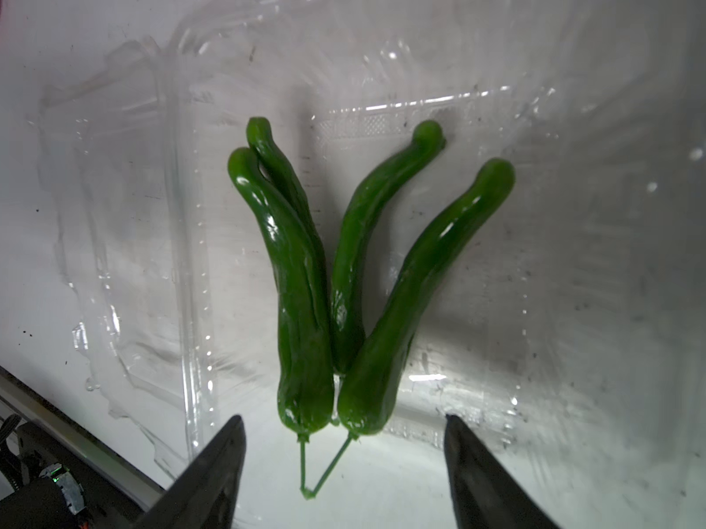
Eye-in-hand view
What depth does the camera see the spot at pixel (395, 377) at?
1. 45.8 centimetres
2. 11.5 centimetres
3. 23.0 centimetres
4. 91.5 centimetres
2. 11.5 centimetres
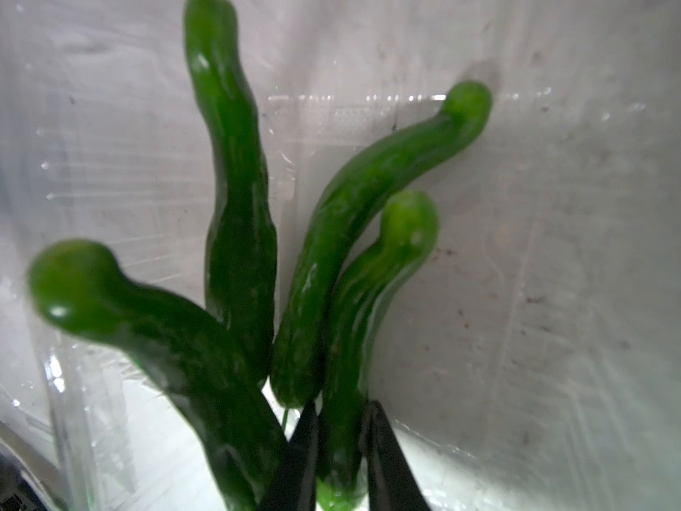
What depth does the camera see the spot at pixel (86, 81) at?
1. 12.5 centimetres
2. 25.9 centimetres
1. 12.5 centimetres
